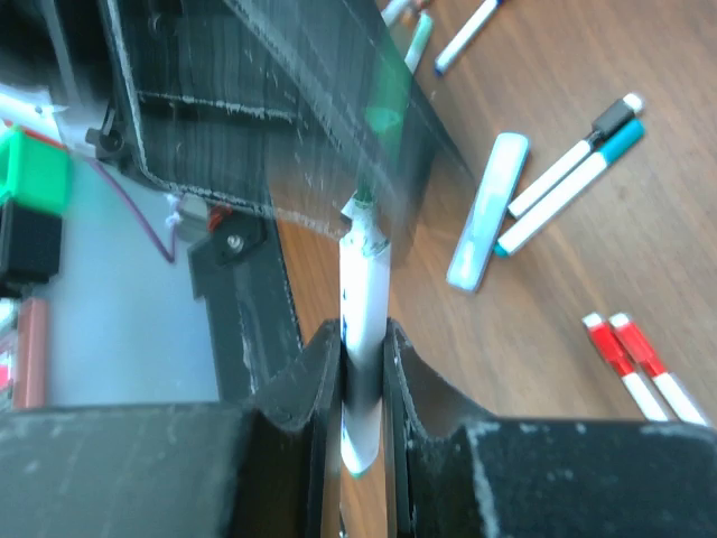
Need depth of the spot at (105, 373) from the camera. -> Approx. 0.558 metres
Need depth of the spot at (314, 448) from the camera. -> Approx. 0.061 metres
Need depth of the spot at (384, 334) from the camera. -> Approx. 0.126 metres
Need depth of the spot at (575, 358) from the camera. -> Approx. 0.283 metres
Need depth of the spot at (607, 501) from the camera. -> Approx. 0.030 metres
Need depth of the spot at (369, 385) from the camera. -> Approx. 0.126 metres
